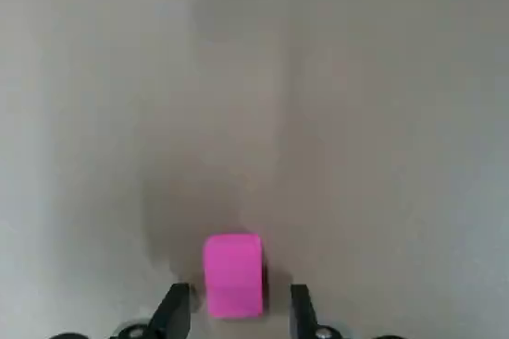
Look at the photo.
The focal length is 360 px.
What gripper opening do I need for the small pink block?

about 2.3 centimetres

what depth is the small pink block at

about 14.6 centimetres

